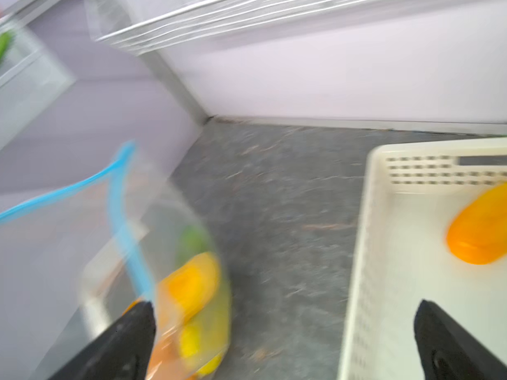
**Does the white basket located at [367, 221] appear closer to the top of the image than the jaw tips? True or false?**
true

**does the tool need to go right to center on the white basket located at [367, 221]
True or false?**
true

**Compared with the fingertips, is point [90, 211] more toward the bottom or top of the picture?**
top

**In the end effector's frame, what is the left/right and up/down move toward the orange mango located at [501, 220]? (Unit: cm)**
21.8 centimeters right, 8.4 centimeters down

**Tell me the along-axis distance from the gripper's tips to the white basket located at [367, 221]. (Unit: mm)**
around 191 millimeters

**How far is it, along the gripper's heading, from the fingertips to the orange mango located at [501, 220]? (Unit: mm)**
around 163 millimeters

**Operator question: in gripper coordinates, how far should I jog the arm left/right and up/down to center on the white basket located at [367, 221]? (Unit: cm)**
9.5 centimeters right, 10.7 centimeters down

